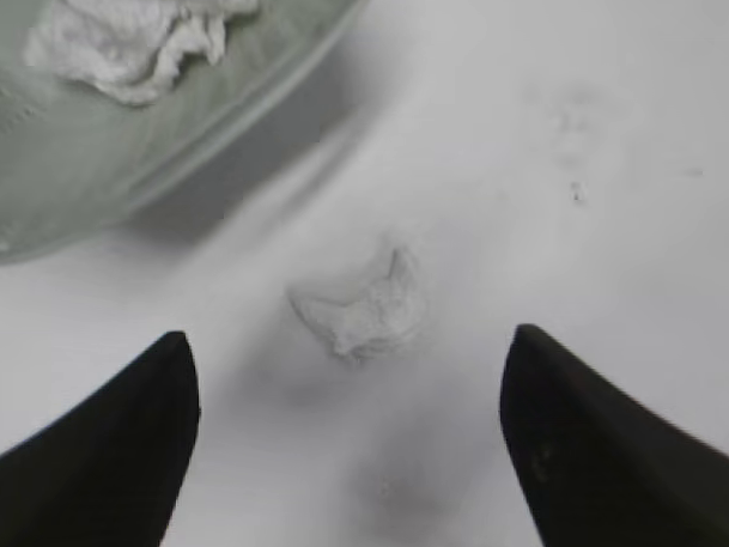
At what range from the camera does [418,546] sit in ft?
0.781

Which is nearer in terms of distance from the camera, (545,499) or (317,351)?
(545,499)

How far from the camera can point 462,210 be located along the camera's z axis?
0.699 feet

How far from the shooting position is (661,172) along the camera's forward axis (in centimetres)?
21.6

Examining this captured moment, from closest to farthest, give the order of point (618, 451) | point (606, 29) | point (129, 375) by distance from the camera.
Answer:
point (618, 451)
point (129, 375)
point (606, 29)

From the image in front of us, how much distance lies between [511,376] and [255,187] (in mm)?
123

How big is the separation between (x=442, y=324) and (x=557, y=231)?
0.179 ft

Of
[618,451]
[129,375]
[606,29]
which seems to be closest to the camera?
[618,451]

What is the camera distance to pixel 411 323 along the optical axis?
214 millimetres

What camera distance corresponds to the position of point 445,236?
21.4 centimetres

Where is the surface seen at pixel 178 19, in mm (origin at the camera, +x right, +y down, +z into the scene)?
(-59, -80, 184)

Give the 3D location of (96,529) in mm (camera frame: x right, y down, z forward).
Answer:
(-34, 33, 77)

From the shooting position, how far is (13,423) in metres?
0.215

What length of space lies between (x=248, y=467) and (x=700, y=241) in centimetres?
19.0

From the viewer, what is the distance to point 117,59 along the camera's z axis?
0.603 feet

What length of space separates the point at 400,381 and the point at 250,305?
0.206 feet

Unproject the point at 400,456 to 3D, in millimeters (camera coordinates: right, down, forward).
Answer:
(14, 71, 230)

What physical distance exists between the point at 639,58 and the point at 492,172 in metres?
0.065

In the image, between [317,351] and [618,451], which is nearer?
[618,451]

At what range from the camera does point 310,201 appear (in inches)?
8.22

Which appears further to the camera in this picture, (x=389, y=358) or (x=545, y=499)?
(x=389, y=358)

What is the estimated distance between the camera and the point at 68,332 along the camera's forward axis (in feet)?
0.689

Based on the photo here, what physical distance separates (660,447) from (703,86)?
0.180 m
